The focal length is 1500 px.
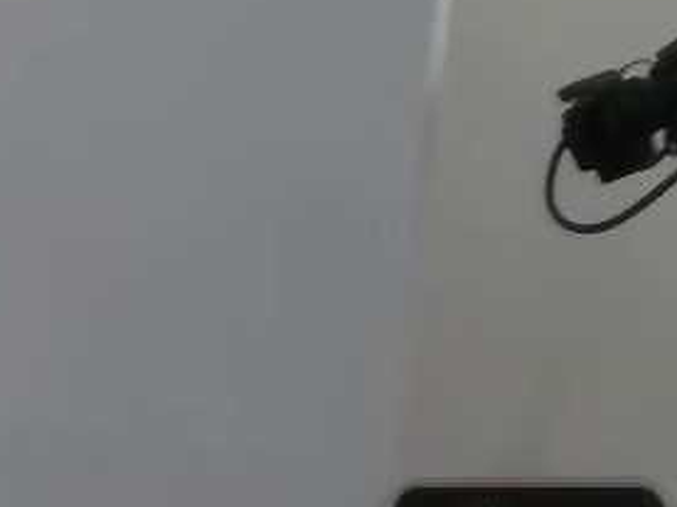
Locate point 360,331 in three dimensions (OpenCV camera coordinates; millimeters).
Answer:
(13, 44, 854)

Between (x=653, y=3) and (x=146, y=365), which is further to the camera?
(x=653, y=3)

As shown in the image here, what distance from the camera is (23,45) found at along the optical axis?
89.7cm

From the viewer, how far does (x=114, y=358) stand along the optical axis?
86.1cm

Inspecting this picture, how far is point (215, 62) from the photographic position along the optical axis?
88.5cm

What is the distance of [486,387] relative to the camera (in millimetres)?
1923

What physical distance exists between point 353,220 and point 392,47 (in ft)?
0.333

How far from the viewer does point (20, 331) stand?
0.868 meters

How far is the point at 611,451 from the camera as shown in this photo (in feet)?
6.249

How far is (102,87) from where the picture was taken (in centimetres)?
88.8

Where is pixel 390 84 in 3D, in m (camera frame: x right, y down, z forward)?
(0.029, -0.096, 0.874)

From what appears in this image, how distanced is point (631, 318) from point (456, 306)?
0.215m

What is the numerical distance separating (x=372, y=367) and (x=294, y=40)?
19.6 cm

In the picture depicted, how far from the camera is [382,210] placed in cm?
86.3

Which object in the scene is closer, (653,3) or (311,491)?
(311,491)

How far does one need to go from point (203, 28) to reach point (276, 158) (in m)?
0.090

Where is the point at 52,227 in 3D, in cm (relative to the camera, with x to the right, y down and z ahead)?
(-16.8, -1.6, 87.7)

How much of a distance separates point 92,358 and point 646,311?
3.910 ft

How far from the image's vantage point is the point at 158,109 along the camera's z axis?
2.897 ft

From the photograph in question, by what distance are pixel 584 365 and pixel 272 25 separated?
1127mm

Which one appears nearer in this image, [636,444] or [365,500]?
[365,500]
